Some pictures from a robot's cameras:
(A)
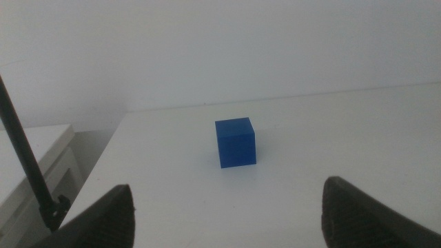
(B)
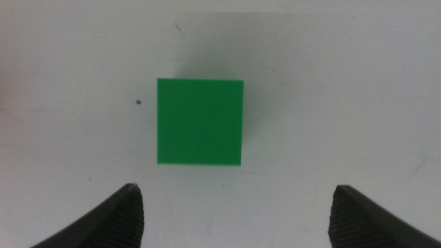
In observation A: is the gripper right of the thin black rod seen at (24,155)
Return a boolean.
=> True
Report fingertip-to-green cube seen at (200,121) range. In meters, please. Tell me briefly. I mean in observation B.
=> Estimated at 0.074 m.
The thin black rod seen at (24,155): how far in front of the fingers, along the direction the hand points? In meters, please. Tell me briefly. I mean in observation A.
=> 0.266 m in the pointing direction.
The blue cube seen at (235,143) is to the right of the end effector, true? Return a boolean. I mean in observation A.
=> True
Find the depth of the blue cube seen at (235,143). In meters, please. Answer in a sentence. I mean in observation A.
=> Its depth is about 0.419 m.
